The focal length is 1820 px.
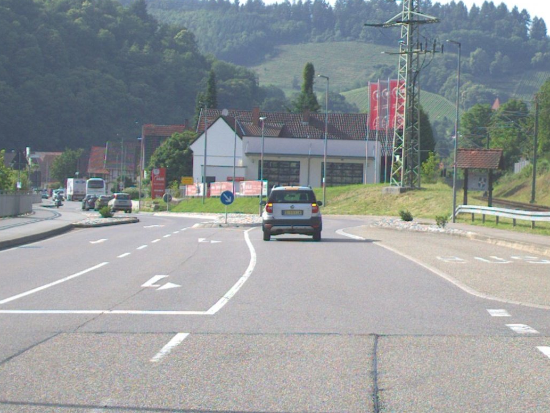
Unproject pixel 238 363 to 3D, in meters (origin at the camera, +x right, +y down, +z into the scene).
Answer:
(-0.32, 1.36, 15.94)

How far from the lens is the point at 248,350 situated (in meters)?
17.1

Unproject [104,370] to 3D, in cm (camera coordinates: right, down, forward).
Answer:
(-142, 135, 1522)

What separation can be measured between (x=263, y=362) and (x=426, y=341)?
2.69 meters

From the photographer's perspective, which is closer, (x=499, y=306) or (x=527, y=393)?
(x=527, y=393)

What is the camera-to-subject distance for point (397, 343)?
17869 mm

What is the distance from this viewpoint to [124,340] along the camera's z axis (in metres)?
18.1

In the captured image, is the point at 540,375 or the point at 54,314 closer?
the point at 540,375

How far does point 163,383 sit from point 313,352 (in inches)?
116

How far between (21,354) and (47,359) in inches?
22.7

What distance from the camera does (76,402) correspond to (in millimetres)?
12936

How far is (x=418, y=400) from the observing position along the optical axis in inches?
523

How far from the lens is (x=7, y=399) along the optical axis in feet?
42.8

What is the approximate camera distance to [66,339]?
18.1 m

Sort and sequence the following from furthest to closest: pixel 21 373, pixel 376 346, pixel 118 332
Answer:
pixel 118 332, pixel 376 346, pixel 21 373

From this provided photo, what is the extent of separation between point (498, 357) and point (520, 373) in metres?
1.49

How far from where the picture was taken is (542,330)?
19.5 m

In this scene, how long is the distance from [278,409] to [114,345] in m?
5.06

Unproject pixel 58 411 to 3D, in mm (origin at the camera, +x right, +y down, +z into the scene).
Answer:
(-1460, 1377, 12409)

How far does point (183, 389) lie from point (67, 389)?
87 centimetres

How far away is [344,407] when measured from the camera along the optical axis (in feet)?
42.2

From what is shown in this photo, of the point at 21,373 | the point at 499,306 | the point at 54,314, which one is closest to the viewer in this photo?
the point at 21,373

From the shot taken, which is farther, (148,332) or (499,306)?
(499,306)
